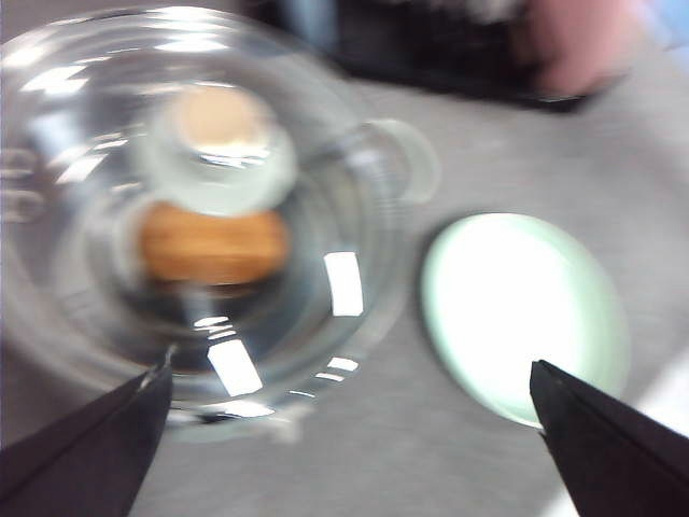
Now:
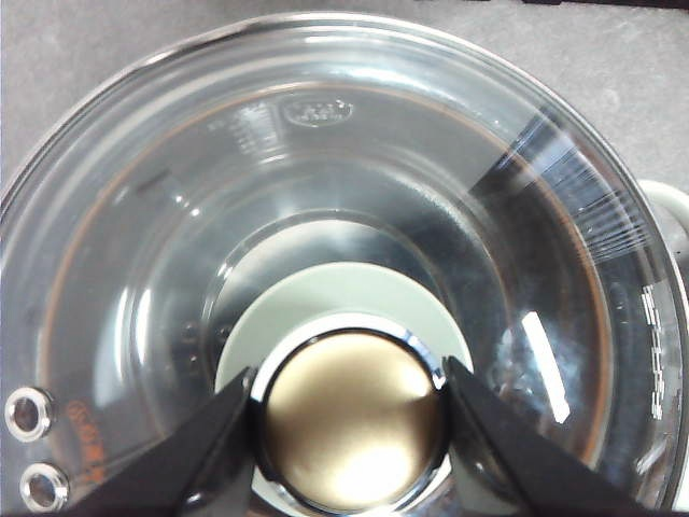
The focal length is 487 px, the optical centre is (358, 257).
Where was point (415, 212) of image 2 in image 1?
hidden
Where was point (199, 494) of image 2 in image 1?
on the gripper
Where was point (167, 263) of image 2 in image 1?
[83, 172]
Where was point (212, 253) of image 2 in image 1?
[114, 184]
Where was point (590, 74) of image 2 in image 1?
[374, 116]
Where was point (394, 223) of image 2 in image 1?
hidden
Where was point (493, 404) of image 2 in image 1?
on the gripper
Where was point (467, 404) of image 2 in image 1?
on the gripper
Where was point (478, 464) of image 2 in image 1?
on the gripper
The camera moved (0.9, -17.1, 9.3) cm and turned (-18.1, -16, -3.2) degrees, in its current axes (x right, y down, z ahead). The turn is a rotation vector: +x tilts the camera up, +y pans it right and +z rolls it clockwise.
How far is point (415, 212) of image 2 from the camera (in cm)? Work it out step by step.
Match in image 1: hidden, so can't triangulate
Depth: about 27.7 cm
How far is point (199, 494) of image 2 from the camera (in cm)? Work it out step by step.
Match in image 1: it moves with the camera, so can't triangulate
Depth: about 7.5 cm
